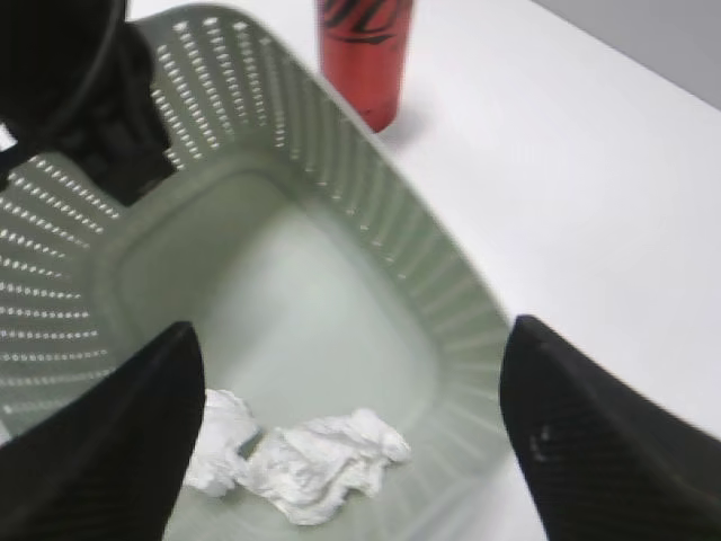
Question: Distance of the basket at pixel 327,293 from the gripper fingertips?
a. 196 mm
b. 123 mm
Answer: a

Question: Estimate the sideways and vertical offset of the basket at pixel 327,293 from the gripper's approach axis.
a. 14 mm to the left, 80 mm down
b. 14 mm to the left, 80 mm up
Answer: a

